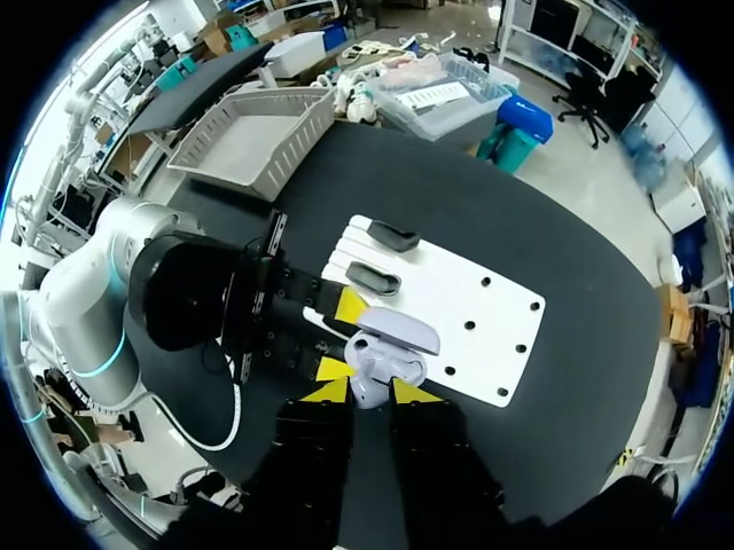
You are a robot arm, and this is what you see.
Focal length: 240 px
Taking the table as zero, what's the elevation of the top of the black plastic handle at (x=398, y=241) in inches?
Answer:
1.6 inches
